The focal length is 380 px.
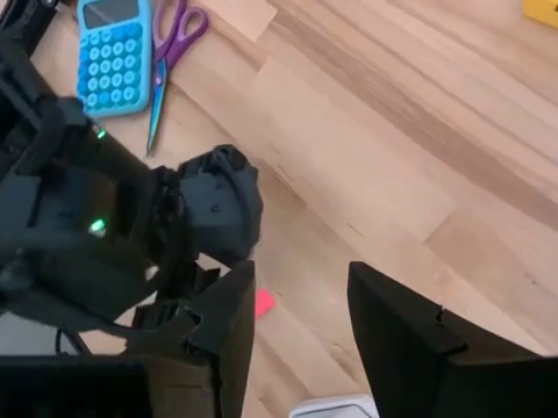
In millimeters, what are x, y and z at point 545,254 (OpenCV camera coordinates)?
(212, 37, 304)

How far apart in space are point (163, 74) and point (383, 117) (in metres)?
0.26

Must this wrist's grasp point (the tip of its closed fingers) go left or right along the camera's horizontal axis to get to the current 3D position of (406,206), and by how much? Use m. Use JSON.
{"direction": "right", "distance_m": 0.107}

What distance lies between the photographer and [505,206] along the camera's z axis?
316 mm

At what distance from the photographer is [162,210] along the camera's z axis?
238 millimetres

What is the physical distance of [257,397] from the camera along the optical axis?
0.39 m

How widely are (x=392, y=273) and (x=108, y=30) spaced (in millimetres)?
438

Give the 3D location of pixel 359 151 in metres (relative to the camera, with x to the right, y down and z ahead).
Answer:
(0.077, -0.055, 0.364)

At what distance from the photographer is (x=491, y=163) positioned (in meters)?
0.32

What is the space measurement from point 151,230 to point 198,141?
0.756 feet

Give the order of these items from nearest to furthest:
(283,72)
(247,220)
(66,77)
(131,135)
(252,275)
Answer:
1. (252,275)
2. (247,220)
3. (283,72)
4. (131,135)
5. (66,77)

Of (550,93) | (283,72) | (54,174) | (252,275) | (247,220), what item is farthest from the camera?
(283,72)

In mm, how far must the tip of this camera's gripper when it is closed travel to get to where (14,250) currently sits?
128

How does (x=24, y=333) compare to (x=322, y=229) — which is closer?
(x=322, y=229)

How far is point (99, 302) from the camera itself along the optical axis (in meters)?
0.19

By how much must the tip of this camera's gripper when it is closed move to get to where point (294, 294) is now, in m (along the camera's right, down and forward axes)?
(0.008, 0.067, 0.269)

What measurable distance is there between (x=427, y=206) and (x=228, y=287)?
29.1 centimetres

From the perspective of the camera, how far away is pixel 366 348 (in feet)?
0.30

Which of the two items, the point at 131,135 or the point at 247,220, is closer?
the point at 247,220

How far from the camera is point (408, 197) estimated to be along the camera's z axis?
345 mm

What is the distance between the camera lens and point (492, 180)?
1.054ft

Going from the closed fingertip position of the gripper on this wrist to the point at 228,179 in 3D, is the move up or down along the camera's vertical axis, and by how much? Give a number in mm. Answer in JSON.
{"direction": "up", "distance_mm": 39}

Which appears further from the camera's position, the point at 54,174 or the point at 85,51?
the point at 85,51

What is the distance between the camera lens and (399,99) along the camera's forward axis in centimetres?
35.4

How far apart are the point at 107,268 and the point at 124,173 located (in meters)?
0.07

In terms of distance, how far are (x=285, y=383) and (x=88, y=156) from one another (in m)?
0.29

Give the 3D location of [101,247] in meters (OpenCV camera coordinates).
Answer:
(-0.081, 0.018, 0.170)
